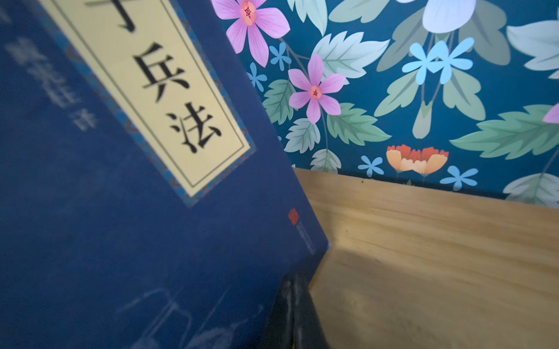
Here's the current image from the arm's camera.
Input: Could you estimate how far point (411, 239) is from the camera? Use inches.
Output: 4.8 in
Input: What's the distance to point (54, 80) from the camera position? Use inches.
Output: 2.0 in
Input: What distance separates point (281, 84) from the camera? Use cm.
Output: 26.1 cm
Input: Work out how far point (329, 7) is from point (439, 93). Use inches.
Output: 5.2 in
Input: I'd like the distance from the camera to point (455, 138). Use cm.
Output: 20.0 cm
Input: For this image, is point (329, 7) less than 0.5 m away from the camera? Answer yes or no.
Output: Yes
